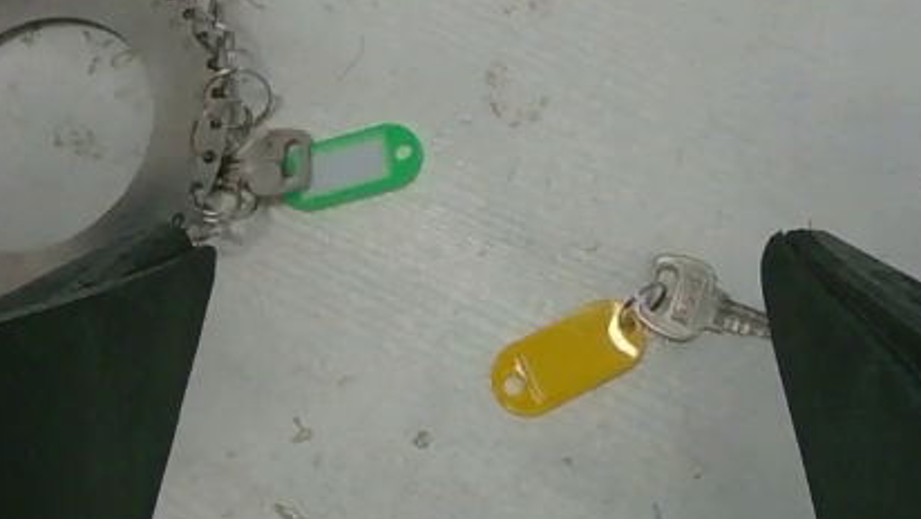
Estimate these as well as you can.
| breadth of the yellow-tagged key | 2.2 cm |
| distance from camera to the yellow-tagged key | 29.2 cm |
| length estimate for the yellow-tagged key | 4.8 cm |
